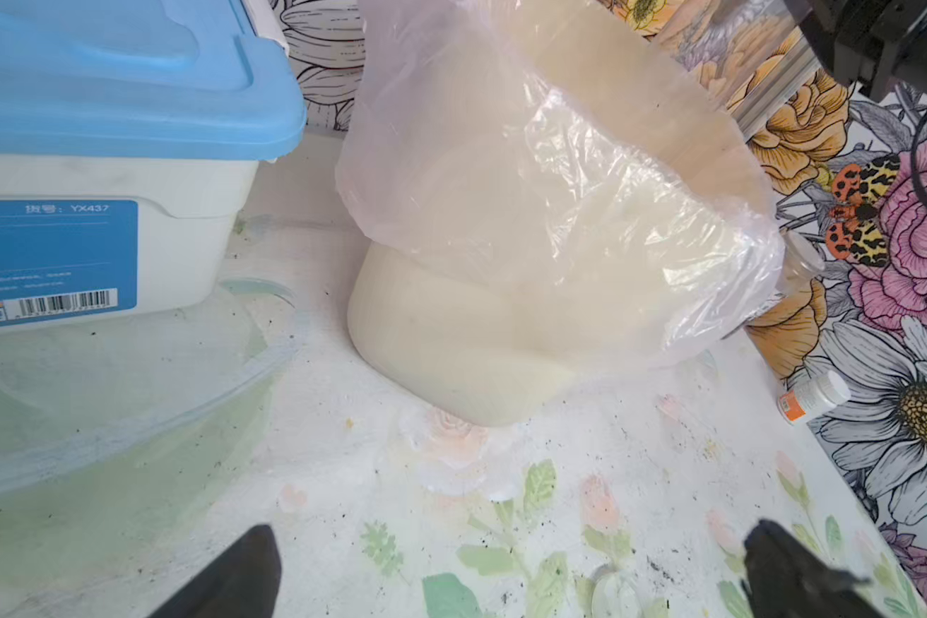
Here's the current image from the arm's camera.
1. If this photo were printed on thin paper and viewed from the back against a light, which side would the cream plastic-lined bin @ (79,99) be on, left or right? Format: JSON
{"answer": "right"}
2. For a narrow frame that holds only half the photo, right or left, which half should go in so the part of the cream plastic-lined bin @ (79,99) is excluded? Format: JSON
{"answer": "right"}
